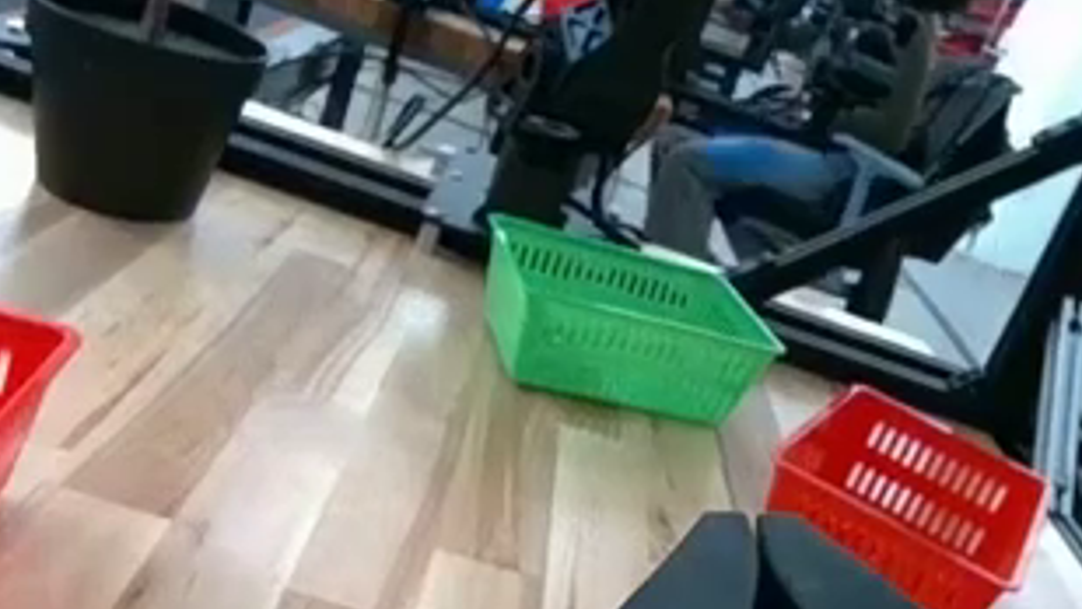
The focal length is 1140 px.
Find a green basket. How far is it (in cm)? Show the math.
Location: (625, 327)
Edge pixels: (490, 294), (764, 366)
Span in pixels = sqrt((764 - 490)**2 + (366 - 294)**2) = 283 px
Physical span ~ 15.8 cm
Depth = focal length * physical span / span in pixels = 1140 * 15.8 / 283 = 63.6 cm
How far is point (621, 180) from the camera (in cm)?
80.1
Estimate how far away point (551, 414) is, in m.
0.594
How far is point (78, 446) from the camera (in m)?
0.422
